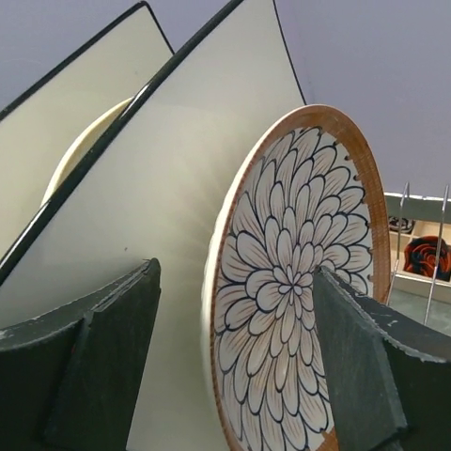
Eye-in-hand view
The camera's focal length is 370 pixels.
Distance between end-effector fingertips and the brown-patterned plate near (304,206) in cm? No need to be exact.
about 10 centimeters
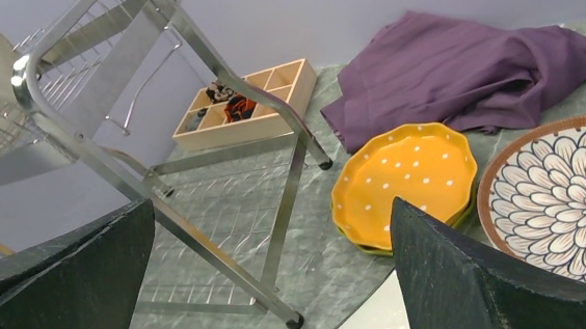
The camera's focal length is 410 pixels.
Distance between end-effector fingertips and the orange dotted plate near (423,164) in cm? No need to be exact.
about 43 centimeters
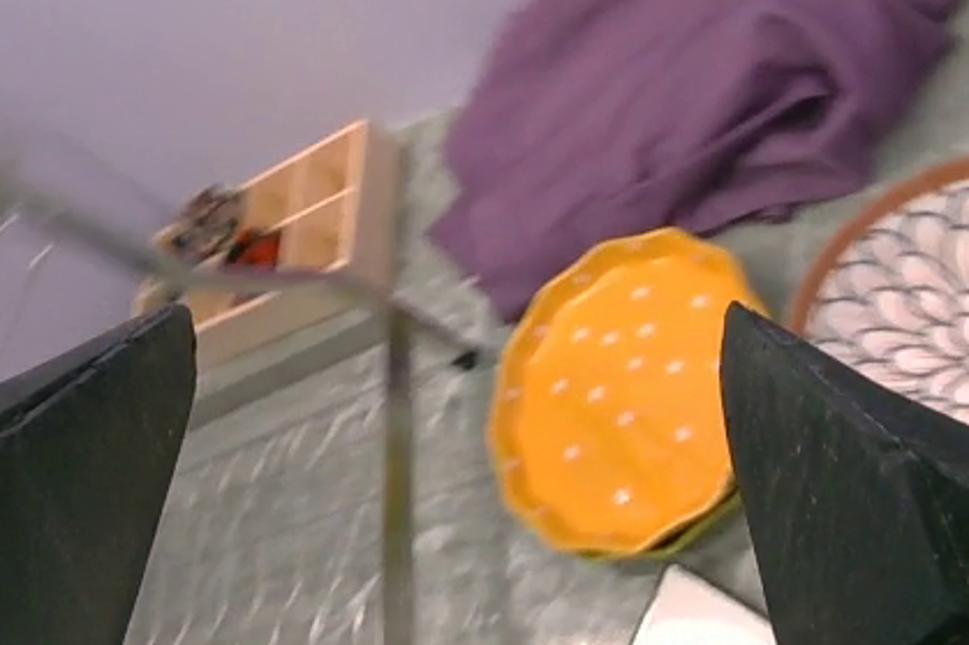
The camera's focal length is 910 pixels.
Distance between end-effector fingertips and the orange dotted plate near (609,447) in cm? No need to be exact.
about 41 centimeters
